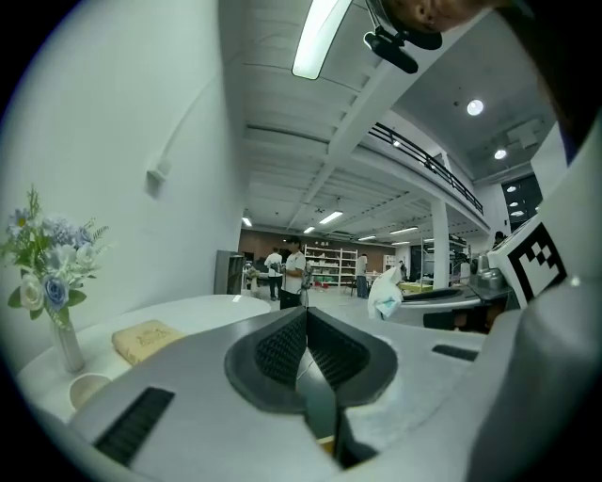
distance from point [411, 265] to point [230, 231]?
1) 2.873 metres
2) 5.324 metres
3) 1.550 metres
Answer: 2
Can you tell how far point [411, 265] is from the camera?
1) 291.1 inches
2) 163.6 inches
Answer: 2
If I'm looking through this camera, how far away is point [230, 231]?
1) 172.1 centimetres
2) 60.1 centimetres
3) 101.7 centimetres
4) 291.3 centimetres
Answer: 1
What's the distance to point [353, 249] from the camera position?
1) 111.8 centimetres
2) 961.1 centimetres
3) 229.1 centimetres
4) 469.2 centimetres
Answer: 4
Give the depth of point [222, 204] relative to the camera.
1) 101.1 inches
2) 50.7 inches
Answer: 2
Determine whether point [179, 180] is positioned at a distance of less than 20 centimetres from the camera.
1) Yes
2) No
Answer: 2
